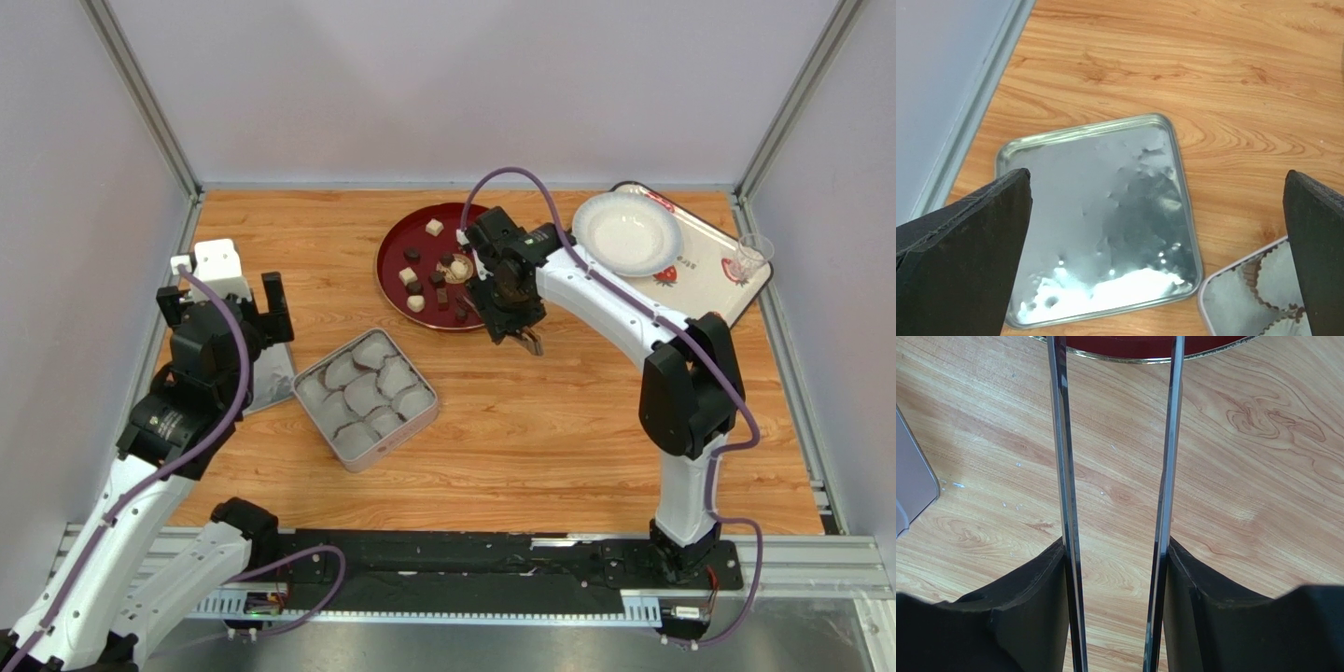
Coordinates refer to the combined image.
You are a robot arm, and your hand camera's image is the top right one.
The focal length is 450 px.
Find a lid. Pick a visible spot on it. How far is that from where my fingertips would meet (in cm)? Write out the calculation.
Where the fingertips would meet: at (1157, 184), depth ≈ 14.9 cm
Lid: at (1101, 221), depth ≈ 43.4 cm
Ahead = object depth - fingertip depth = 43.4 - 14.9 = 28.5 cm
Right of the fingertips ≈ -5.6 cm
Down from the fingertips ≈ 7.2 cm
Total distance = √(ahead² + right² + down²) = √(28.5² + (-5.6)² + 7.2²) = 29.9 cm
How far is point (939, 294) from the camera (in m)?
0.086
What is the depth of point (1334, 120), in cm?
46.6
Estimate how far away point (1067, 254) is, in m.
0.423
